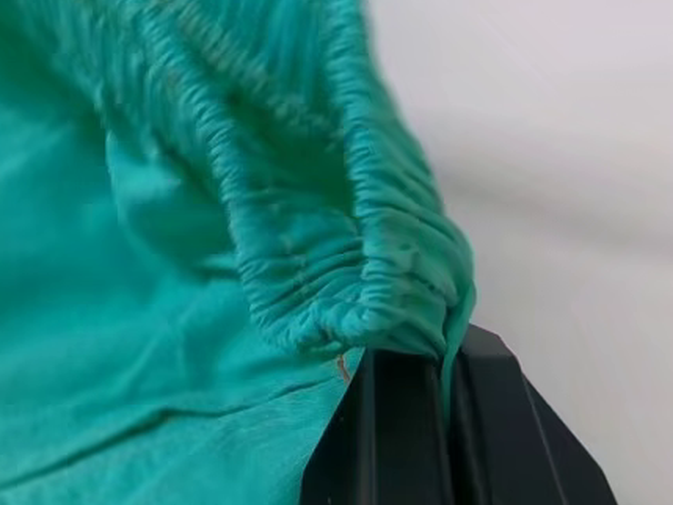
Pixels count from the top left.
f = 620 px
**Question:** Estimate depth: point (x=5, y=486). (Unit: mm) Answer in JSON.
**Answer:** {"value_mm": 103}

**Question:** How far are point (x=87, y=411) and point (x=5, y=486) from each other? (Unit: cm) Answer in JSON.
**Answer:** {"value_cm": 1.7}

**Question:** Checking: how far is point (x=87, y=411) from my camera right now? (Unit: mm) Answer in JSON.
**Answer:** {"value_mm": 107}

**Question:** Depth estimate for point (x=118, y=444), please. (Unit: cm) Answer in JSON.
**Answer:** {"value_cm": 10.3}

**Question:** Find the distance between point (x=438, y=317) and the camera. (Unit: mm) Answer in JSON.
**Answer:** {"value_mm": 74}

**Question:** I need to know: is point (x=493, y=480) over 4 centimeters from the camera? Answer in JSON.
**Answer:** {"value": true}

